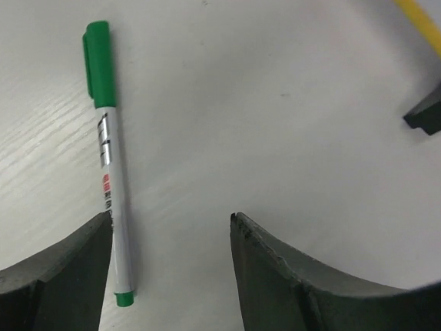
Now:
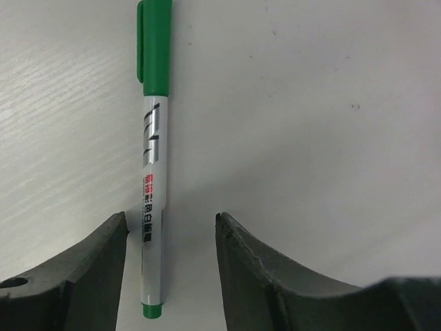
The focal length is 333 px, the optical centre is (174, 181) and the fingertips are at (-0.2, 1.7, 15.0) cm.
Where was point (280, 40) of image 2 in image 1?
[208, 48]
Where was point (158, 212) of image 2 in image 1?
[117, 207]
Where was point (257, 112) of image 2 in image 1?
[197, 110]
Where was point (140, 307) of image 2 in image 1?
[113, 297]
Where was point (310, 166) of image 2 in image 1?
[253, 152]
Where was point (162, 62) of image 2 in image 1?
[107, 79]
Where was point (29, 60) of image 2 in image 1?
[1, 93]
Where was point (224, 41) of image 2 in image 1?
[160, 56]
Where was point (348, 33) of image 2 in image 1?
[267, 34]
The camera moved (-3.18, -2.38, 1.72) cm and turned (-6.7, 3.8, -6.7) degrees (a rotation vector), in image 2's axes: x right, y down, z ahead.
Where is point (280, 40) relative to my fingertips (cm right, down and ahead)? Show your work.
Match in image 1: (208, 48)
Lens distortion: small
With the camera's turn undone = (208, 48) rotated by (6.7, -3.8, 6.7) degrees = (205, 5)
Disparity in x = 205 - 280 = -75 px
Pixels from centre = 205 - 174 = 31 px
Depth = (focal length * move right - pixels from centre * move ahead) / disparity = (333 * (-3.18) - 31 * 1.72) / (-75) = (-1058.94 - 53.32) / (-75) = -1112.26 / (-75) = 14.8 cm
Right of the camera = (x - centre x) * depth / focal length = (280 - 174) * 14.8 / 333 = 4.7 cm
Down from the camera = (y - centre y) * depth / focal length = (40 - 181) * 14.8 / 333 = -6.3 cm
Offset = (right, down, depth) - fingertips = (4.7, -6.3, 14.8) - (-0.2, 1.7, 15.0) = (4.9, -8.0, -0.2) cm
If I closed now, would that point be between the fingertips? no
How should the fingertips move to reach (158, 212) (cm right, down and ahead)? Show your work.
Match in image 1: (117, 207)
Lens distortion: small
With the camera's turn undone = (117, 207) rotated by (6.7, -3.8, 6.7) degrees = (94, 160)
Disparity in x = 94 - 158 = -64 px
Pixels from centre = 94 - 174 = -80 px
Depth = (focal length * move right - pixels from centre * move ahead) / disparity = (333 * (-3.18) - (-80) * 1.72) / (-64) = (-1058.94 - (-137.6)) / (-64) = -921.34 / (-64) = 14.4 cm
Right of the camera = (x - centre x) * depth / focal length = (158 - 174) * 14.4 / 333 = -0.7 cm
Down from the camera = (y - centre y) * depth / focal length = (212 - 181) * 14.4 / 333 = 1.3 cm
Offset = (right, down, depth) - fingertips = (-0.7, 1.3, 14.4) - (-0.2, 1.7, 15.0) = (-0.5, -0.4, -0.6) cm
If I closed now, would that point be between the fingertips? yes
